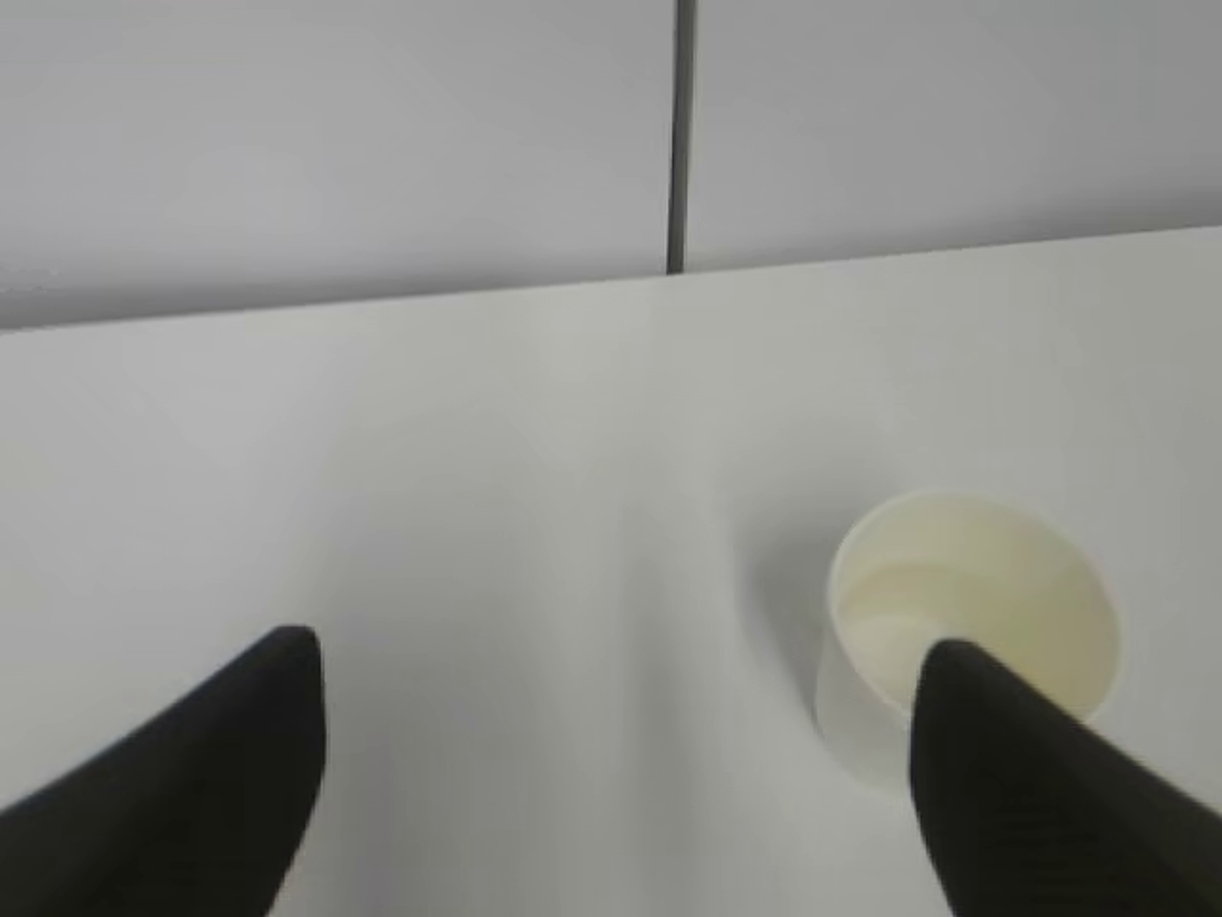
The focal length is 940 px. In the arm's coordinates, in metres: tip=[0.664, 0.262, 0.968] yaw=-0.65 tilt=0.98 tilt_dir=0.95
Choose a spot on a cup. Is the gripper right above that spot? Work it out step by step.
Cup: at (965, 619)
Going straight down, the gripper lands at: (653, 912)
Error right in the image ≈ 0.102 m
Error up in the image ≈ 0.081 m
Image right, in the arm's axes = (cos(yaw), sin(yaw)) = (cos(-0.65), sin(-0.65)) = (0.796, -0.605)
Image up, in the arm's axes = (-sin(yaw), cos(yaw)) = (0.605, 0.796)
Move = error right · image right + error up · image up = 0.102 · (0.796, -0.605) + 0.081 · (0.605, 0.796) = (0.130, 0.003) m
Goal = tip + move = (0.664, 0.262) + (0.130, 0.003) = (0.794, 0.265) m
Length of the move = √(0.130² + 0.003²) = 0.130 m
Lined up (within 0.02 m)? 0.130 ≥ 0.02, so no
